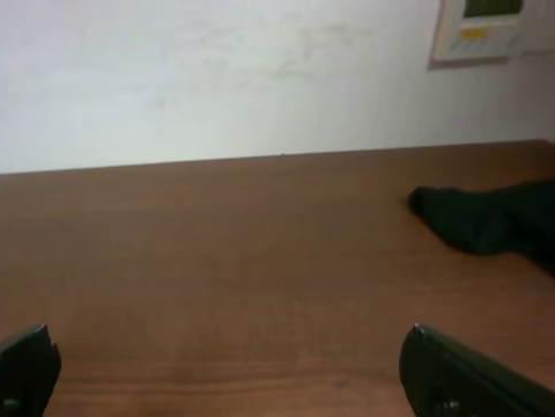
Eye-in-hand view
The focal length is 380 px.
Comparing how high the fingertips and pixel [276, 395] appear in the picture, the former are higher.
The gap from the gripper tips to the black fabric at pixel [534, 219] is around 43.7 cm.
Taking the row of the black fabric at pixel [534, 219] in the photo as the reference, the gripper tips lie below it.
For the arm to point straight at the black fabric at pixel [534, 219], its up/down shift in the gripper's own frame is 10.2 cm down.
